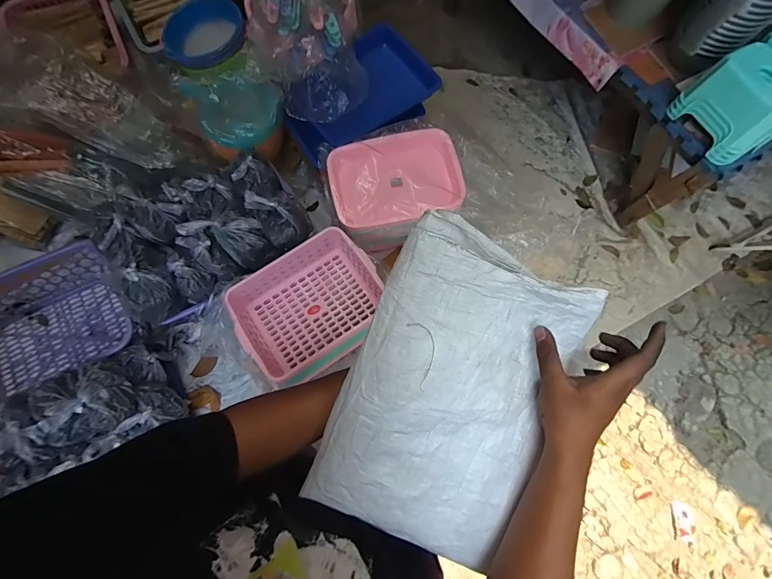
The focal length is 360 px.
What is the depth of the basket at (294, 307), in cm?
80.7
